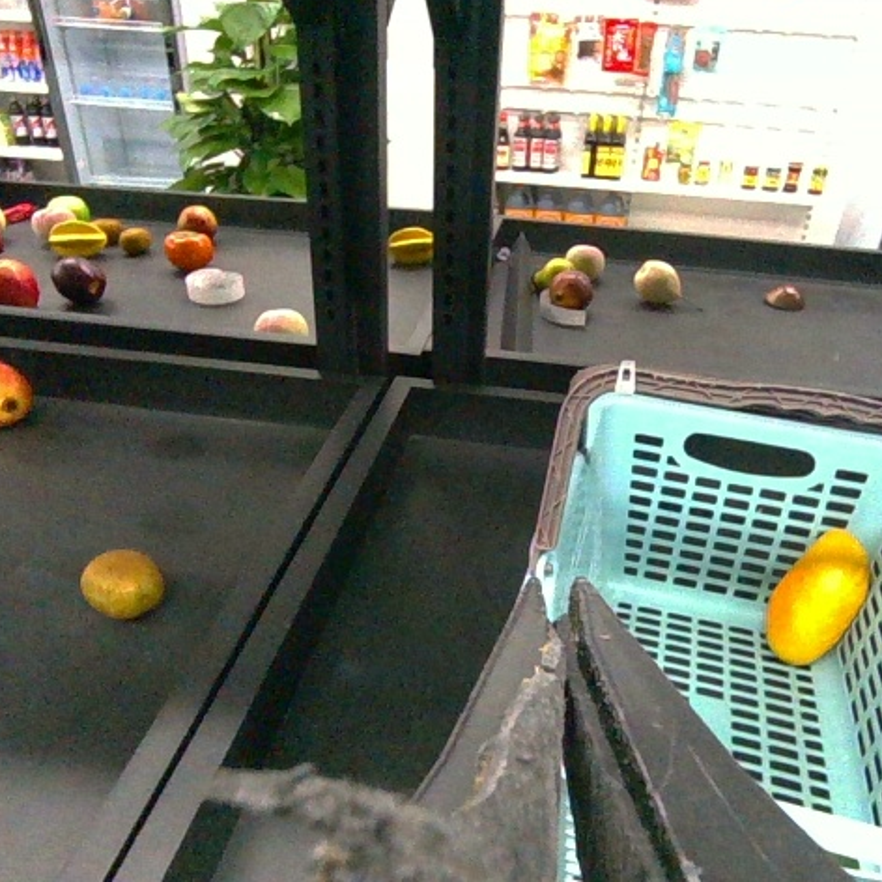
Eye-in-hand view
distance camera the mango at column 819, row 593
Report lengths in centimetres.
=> 59.8 cm
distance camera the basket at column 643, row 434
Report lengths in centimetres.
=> 64.1 cm
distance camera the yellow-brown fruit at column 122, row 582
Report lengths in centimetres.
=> 64.4 cm
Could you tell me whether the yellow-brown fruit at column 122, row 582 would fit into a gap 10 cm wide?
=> Yes
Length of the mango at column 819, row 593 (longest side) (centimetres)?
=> 11.4 cm
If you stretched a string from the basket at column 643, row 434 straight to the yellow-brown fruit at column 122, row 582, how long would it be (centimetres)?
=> 46.9 cm
